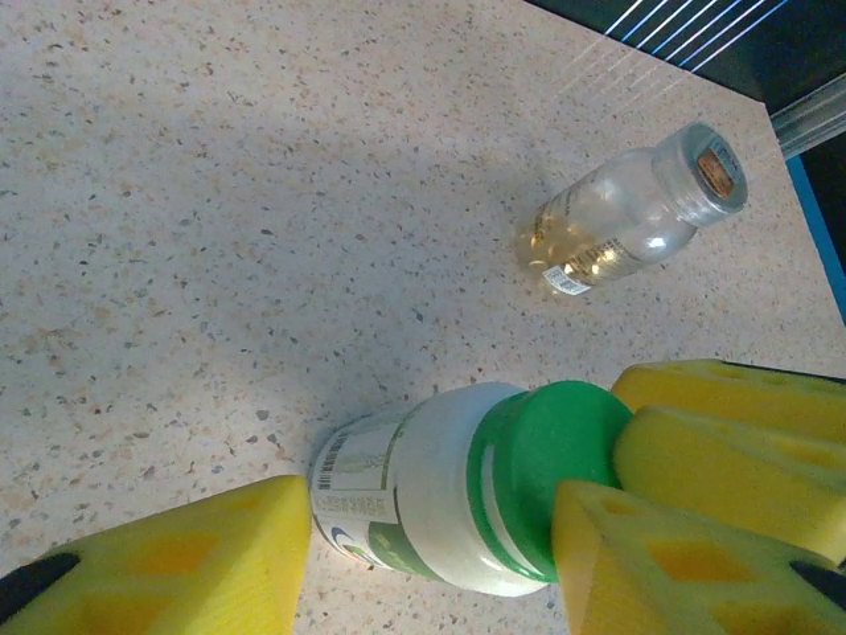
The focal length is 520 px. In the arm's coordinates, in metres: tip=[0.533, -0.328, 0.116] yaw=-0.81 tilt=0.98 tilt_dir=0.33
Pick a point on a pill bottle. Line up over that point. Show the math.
Pill bottle: pixel (409, 498)
Where the gripper would land: (274, 510)
Error right in the image ≈ 0.011 m
Error up in the image ≈ 0.003 m
Image right, in the arm's axes = (cos(yaw), sin(yaw)) = (cos(-0.81), sin(-0.81)) = (0.689, -0.724)
Image up, in the arm's axes = (-sin(yaw), cos(yaw)) = (0.724, 0.689)
Move = error right × image right + error up × image up = 0.011 × (0.689, -0.724) + 0.003 × (0.724, 0.689) = (0.010, -0.006) m
Goal = tip + move = (0.533, -0.328) + (0.010, -0.006) = (0.543, -0.334) m
Length of the move = √(0.010² + (-0.006)²) = 0.012 m
Lined up already (within 0.02 m)? 0.012 < 0.02, so yes
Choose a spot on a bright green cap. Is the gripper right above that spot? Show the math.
Bright green cap: pixel (550, 458)
Where the gripper would land: (274, 510)
Error right in the image ≈ 0.023 m
Error up in the image ≈ 0.010 m
Image right, in the arm's axes = (cos(yaw), sin(yaw)) = (cos(-0.81), sin(-0.81)) = (0.689, -0.724)
Image up, in the arm's axes = (-sin(yaw), cos(yaw)) = (0.724, 0.689)
Move = error right × image right + error up × image up = 0.023 × (0.689, -0.724) + 0.010 × (0.724, 0.689) = (0.023, -0.010) m
Goal = tip + move = (0.533, -0.328) + (0.023, -0.010) = (0.556, -0.338) m
Length of the move = √(0.023² + (-0.010)²) = 0.025 m
Lined up (within 0.02 m)? 0.025 ≥ 0.02, so no
